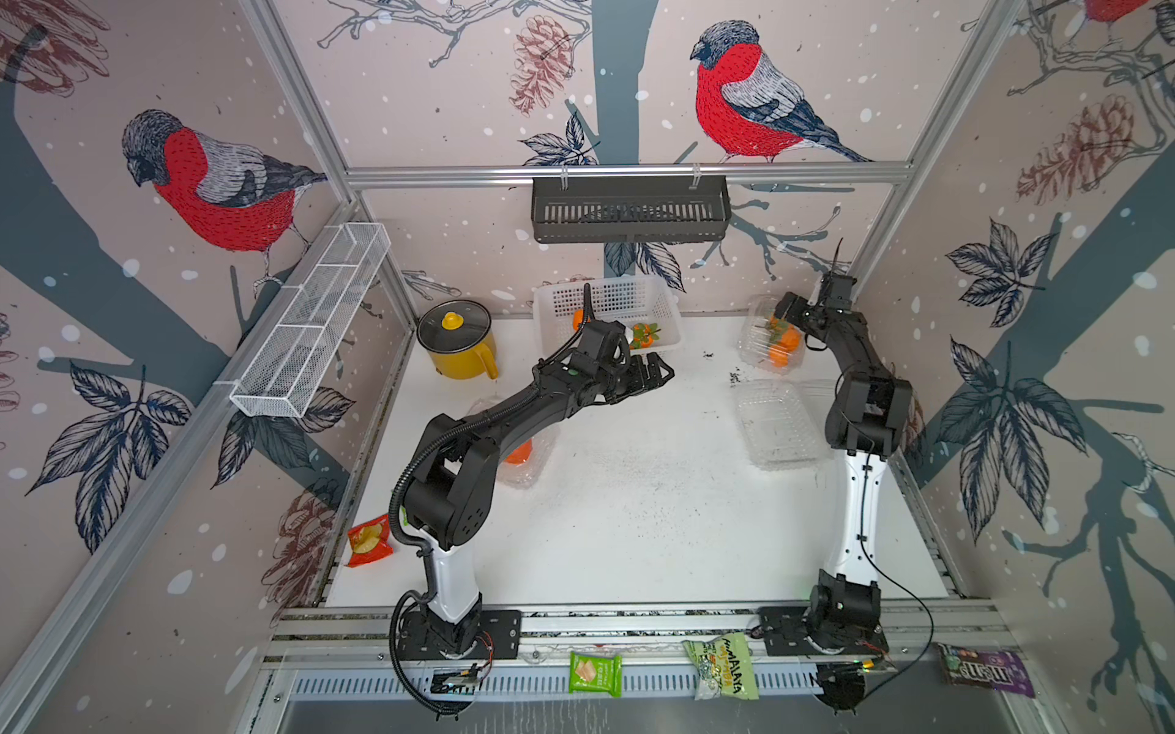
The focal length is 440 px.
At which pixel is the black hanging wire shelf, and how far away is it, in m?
(565, 209), 0.957 m
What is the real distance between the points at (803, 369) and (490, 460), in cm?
83.7
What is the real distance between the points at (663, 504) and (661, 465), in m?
0.084
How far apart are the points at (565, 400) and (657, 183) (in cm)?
54.7
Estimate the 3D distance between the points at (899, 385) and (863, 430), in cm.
8.8
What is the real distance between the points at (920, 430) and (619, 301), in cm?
74.6
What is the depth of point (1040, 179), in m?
0.650
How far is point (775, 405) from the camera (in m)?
1.046
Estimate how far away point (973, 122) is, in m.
0.840
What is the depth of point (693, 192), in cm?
93.9
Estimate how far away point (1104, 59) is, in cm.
56.8
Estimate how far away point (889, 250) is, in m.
1.051
